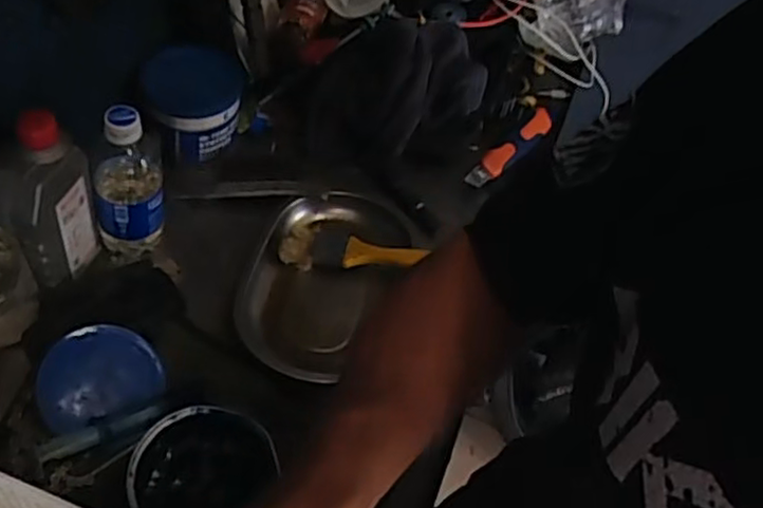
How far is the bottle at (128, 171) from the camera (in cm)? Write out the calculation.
Endpoints: (122, 104), (131, 256)
Actual size ≈ 13.8 cm
Size in the image = sqrt((131 - 122)^2 + (256 - 104)^2) = 152 px
Focal length ≈ 720 px
Distance = focal length * actual size / size in the image = 720 * 13.8 / 152 = 65.4 cm
